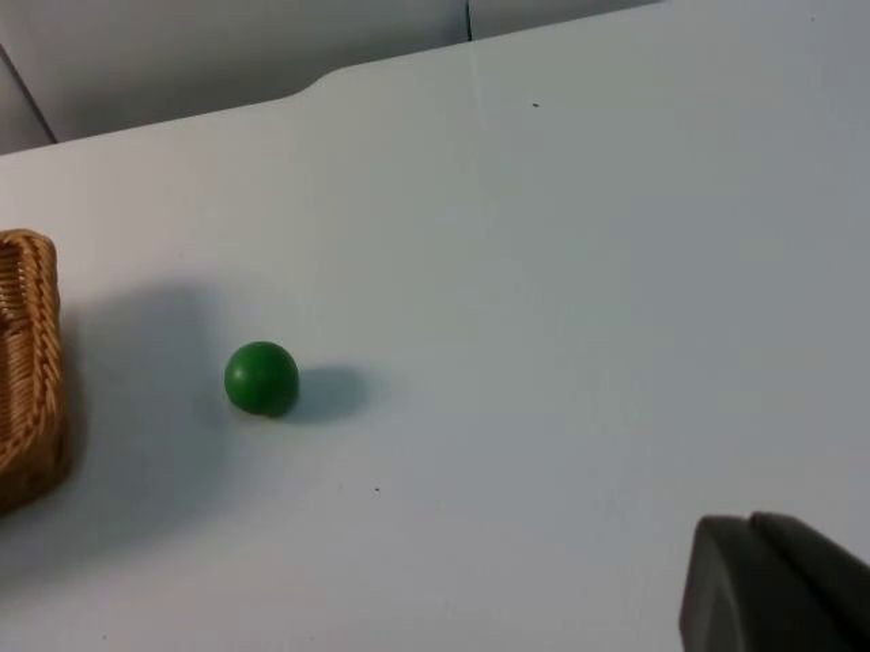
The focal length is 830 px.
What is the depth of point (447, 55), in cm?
73.0
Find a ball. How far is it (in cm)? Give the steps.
Position in the image: (261, 379)
Edges: (224, 372), (299, 385)
Span in pixels = √((299 − 224)² + (385 − 372)²) = 76 px
Physical span ≈ 4.3 cm
Depth = focal length × physical span / span in pixels = 830 × 4.3 / 76 = 47.0 cm
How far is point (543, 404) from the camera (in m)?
0.475
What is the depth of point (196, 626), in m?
0.416
